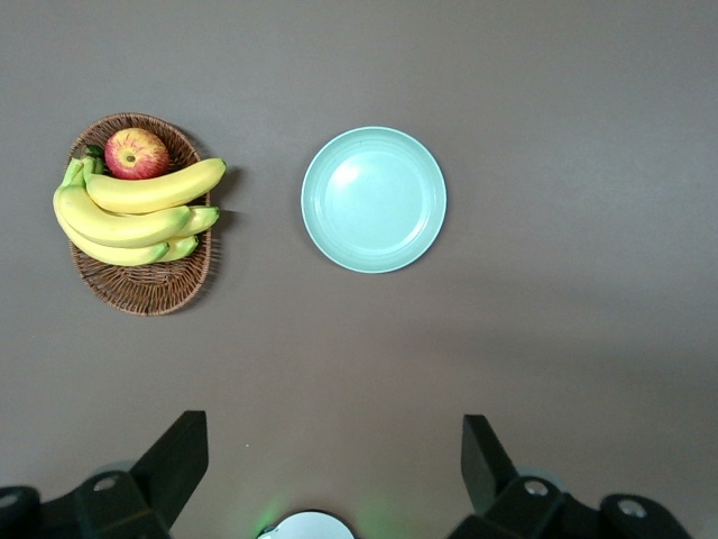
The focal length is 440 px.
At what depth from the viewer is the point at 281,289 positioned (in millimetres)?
646

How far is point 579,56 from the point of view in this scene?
575 mm

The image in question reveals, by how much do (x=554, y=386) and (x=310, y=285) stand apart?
0.402m

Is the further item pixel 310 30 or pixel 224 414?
pixel 224 414

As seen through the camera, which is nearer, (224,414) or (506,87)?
(506,87)

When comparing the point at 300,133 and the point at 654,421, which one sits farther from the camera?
the point at 654,421

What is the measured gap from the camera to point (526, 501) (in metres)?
0.099

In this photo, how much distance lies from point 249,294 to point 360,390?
0.223 m

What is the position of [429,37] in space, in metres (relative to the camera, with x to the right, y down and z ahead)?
(0.089, -0.316, 0.576)

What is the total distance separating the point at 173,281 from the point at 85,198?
0.520ft

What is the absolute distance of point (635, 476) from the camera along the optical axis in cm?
68.3

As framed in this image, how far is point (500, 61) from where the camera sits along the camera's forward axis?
1.900 ft

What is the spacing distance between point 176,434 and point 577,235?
2.022ft

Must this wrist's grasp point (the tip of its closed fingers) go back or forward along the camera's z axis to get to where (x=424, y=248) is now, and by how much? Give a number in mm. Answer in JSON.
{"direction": "forward", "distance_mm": 438}

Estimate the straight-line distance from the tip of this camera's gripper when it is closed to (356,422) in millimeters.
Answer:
544

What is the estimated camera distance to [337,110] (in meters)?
0.597

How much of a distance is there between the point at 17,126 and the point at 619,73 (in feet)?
2.752

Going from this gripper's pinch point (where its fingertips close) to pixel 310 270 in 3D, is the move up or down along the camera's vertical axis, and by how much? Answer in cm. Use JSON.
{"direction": "up", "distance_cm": 6.9}

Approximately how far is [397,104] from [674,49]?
370mm

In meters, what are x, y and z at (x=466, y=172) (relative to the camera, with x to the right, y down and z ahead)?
(0.145, -0.142, 0.606)

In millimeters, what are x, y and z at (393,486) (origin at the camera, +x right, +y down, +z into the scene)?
(49, 343, 699)

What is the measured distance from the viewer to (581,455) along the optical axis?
0.678 metres

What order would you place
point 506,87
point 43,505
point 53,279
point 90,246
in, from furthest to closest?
point 53,279 > point 506,87 > point 90,246 > point 43,505

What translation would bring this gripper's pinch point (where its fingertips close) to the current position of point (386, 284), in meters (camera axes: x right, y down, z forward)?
(0.045, -0.047, 0.474)

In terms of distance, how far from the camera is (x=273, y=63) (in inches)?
23.16

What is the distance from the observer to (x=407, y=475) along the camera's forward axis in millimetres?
694

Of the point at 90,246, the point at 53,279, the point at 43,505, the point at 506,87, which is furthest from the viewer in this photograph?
the point at 53,279
